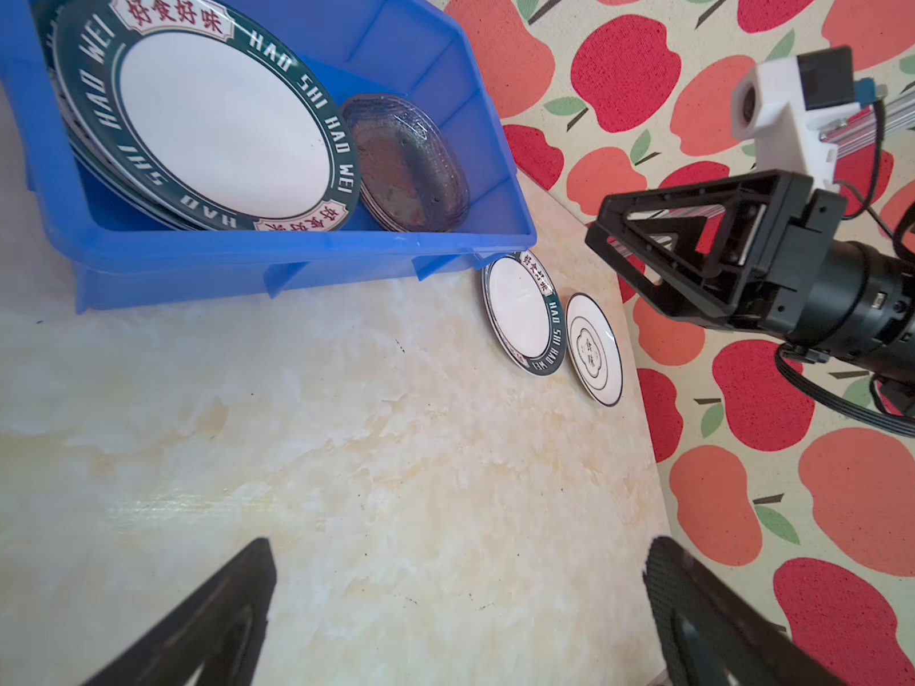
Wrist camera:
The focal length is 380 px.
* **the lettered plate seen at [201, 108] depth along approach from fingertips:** 24.7 centimetres
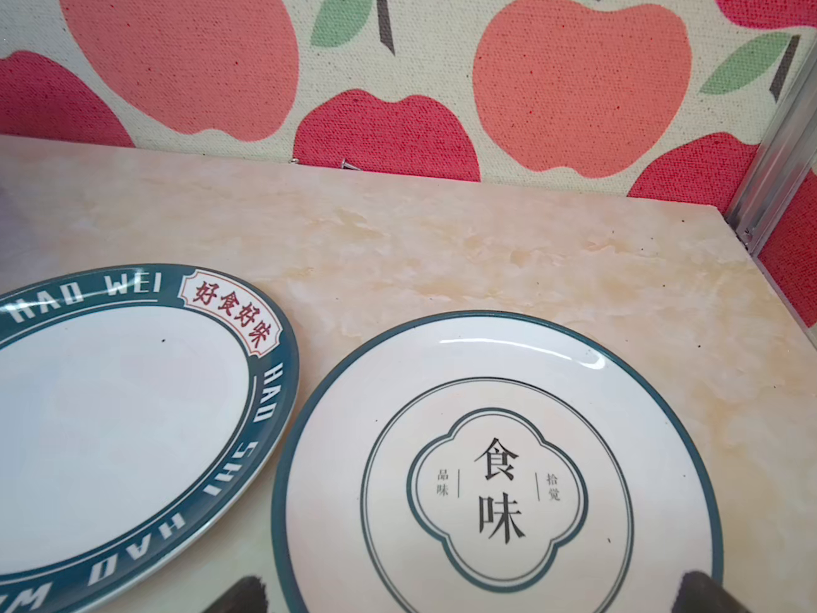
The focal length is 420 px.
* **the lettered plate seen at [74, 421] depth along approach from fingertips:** 9.9 centimetres
